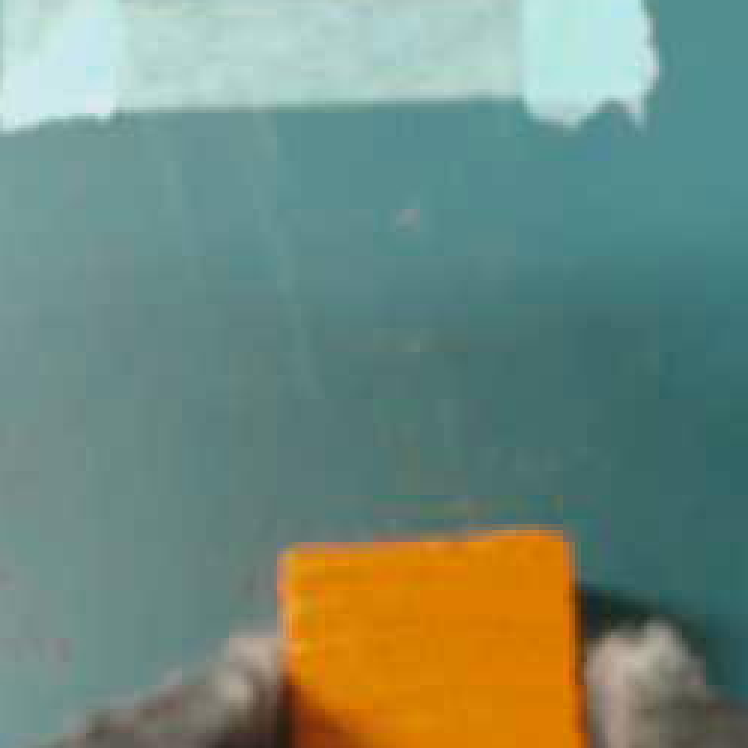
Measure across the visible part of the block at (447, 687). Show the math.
Real size ≈ 2.3 cm
Edge pixels: (291, 699), (580, 677)
Apparent size = sqrt((580 - 291)^2 + (699 - 677)^2) = 290 px
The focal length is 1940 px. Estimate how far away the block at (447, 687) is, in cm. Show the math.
Distance from the camera = focal length * real size / apparent size = 1940 * 2.3 / 290 = 15.4 cm
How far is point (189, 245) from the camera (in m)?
0.189
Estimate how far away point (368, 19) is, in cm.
19.3
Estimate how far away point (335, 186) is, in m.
0.190
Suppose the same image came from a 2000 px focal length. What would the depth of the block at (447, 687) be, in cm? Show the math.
Distance from the camera = focal length * real size / apparent size = 2000 * 2.3 / 290 = 15.9 cm
